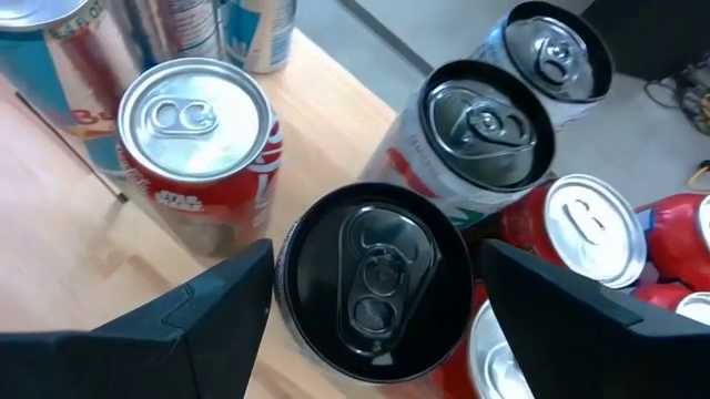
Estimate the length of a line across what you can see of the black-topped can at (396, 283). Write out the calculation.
Real span ≈ 5.5 cm
Endpoints: (276, 283), (472, 283)
Span in pixels = 472 − 276 = 196 px
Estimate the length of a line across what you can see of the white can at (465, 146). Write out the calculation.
Real span ≈ 5.1 cm
Endpoints: (406, 107), (529, 189)
Span in pixels = √((529 − 406)² + (189 − 107)²) = 148 px
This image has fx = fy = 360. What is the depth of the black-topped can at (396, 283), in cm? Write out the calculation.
Distance = focal length × real span ÷ span in pixels = 360 × 5.5 ÷ 196 = 10.1 cm
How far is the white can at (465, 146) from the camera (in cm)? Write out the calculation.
Distance = focal length × real span ÷ span in pixels = 360 × 5.1 ÷ 148 = 12.4 cm
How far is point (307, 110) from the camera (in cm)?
29.6
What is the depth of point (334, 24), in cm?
169.4
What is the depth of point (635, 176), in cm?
176.1
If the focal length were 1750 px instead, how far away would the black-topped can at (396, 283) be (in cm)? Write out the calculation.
Distance = focal length × real span ÷ span in pixels = 1750 × 5.5 ÷ 196 = 49.1 cm
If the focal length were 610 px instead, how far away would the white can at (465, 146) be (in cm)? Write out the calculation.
Distance = focal length × real span ÷ span in pixels = 610 × 5.1 ÷ 148 = 21.0 cm
